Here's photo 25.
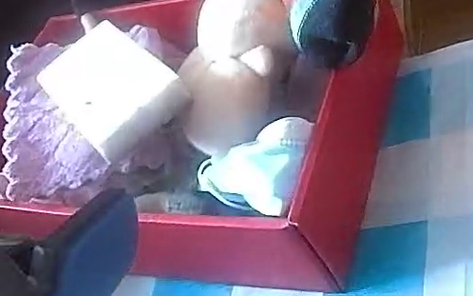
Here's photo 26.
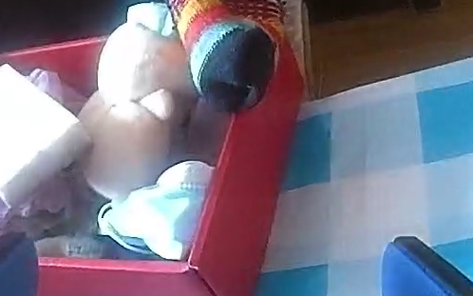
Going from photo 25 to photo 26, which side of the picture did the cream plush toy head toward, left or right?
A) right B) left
B
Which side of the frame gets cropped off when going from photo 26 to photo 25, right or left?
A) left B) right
B
